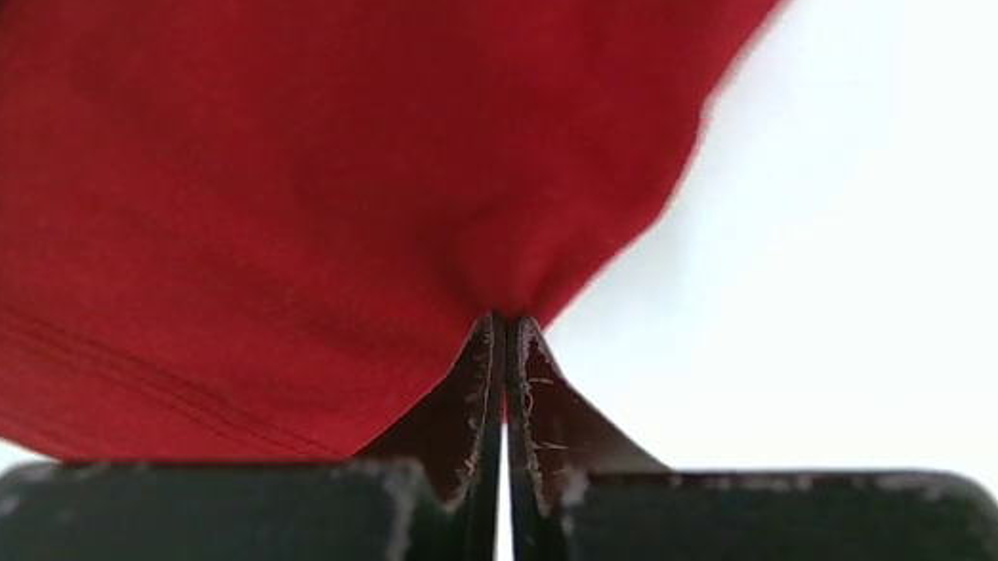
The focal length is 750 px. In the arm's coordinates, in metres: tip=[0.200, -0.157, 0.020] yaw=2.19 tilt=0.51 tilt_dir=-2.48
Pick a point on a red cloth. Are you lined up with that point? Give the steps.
Red cloth: pixel (289, 79)
Going straight down, the gripper lands at: (506, 313)
Error right in the image ≈ -0.042 m
Error up in the image ≈ 0.048 m
Image right, in the arm's axes = (cos(yaw), sin(yaw)) = (cos(2.19), sin(2.19)) = (-0.580, 0.814)
Image up, in the arm's axes = (-sin(yaw), cos(yaw)) = (-0.814, -0.580)
Move = error right × image right + error up × image up = -0.042 × (-0.580, 0.814) + 0.048 × (-0.814, -0.580) = (-0.015, -0.062) m
Target = tip + move = (0.200, -0.157) + (-0.015, -0.062) = (0.185, -0.219) m
Length of the move = √((-0.015)² + (-0.062)²) = 0.064 m
Lined up (within 0.02 m)? 0.064 ≥ 0.02, so no
